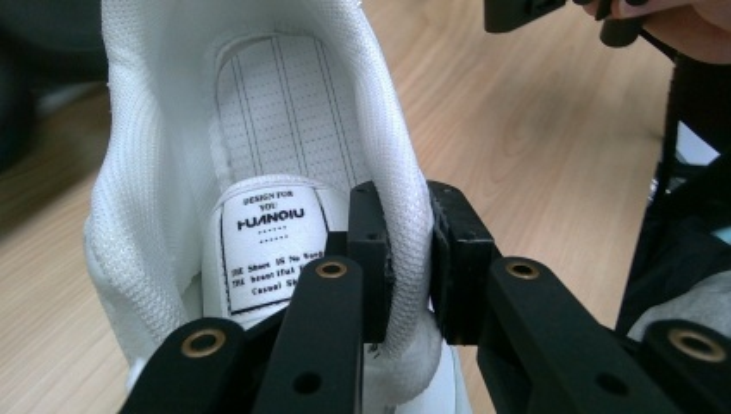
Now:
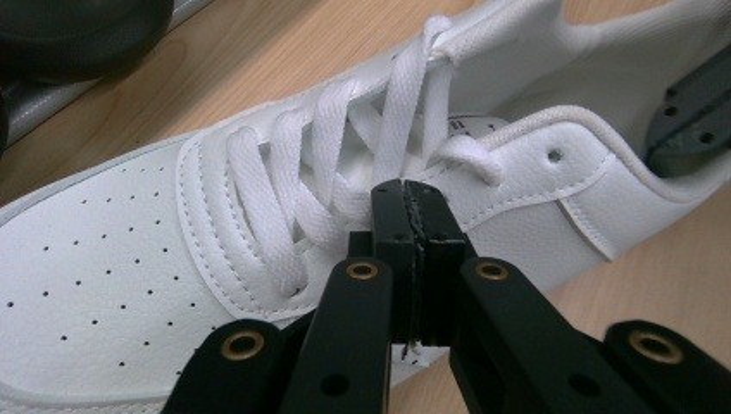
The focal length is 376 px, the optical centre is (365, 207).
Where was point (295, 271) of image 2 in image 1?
hidden
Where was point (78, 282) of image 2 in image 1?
hidden
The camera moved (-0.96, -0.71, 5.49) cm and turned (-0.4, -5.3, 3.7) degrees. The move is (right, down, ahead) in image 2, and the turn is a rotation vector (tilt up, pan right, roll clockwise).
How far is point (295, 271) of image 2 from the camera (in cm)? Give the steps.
In image 1: hidden, so can't triangulate
Depth: about 10.8 cm
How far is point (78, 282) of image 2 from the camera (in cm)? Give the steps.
In image 1: hidden, so can't triangulate
Depth: about 11.5 cm
